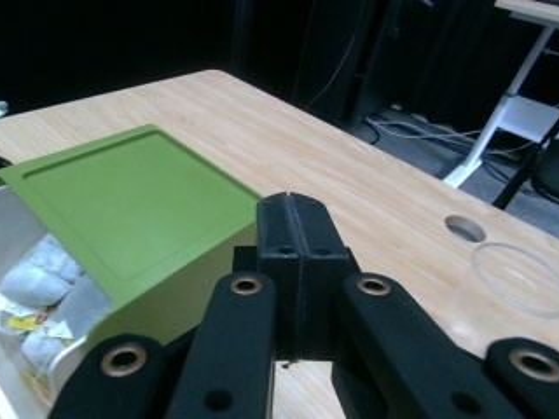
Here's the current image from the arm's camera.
### Is pixel [358, 372] less than 10 cm away from where the picture was taken?
yes

### I want to know how far pixel [241, 192] is from the camera. Answer in a sentence.
The distance between the lens and pixel [241, 192] is 26.2 cm.

### Need depth of pixel [145, 325] from the camera. Answer in a sentence.
The z-distance from the camera to pixel [145, 325] is 19.7 cm.

### Give the depth of pixel [152, 74] relative to the camera. Answer in a sentence.
The depth of pixel [152, 74] is 139.7 cm.

### Please estimate how far pixel [72, 229] lies from pixel [358, 372]. Tell me briefly.
Straight-line distance, pixel [72, 229] to pixel [358, 372]: 18.6 cm.

